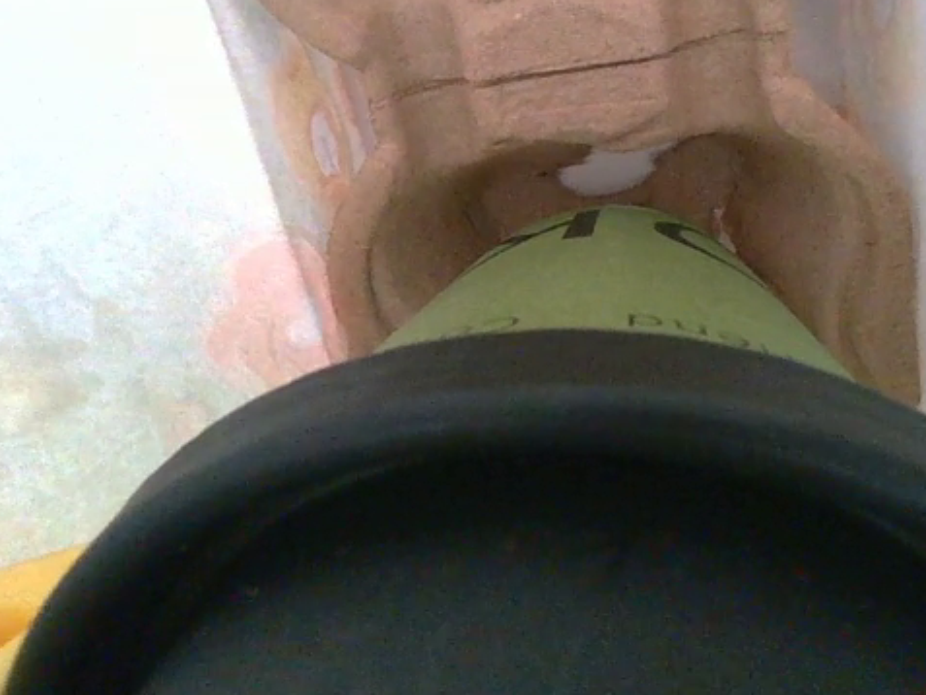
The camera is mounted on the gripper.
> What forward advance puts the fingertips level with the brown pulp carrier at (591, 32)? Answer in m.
0.069 metres.
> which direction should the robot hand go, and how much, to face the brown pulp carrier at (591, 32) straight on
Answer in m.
Right by 0.003 metres, up by 0.051 metres.
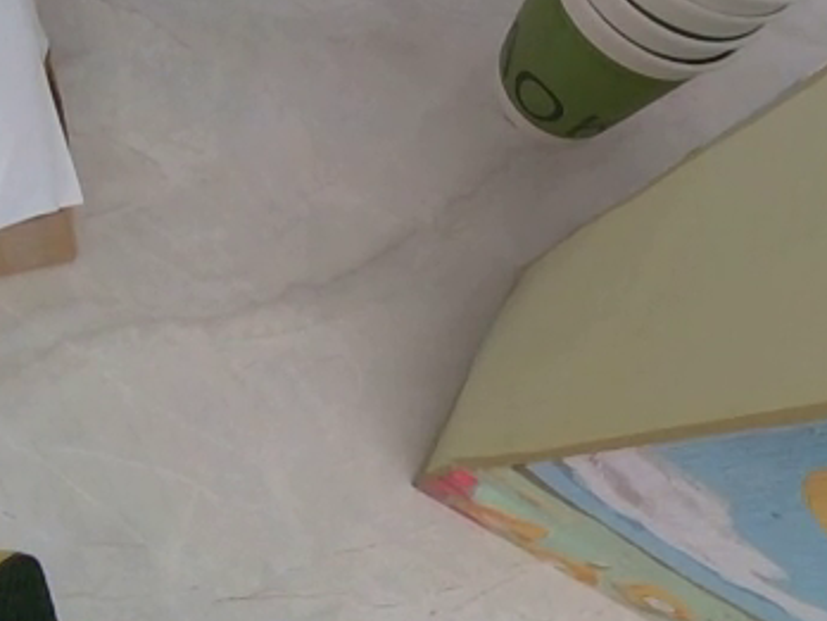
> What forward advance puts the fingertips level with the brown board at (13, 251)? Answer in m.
0.216 metres.
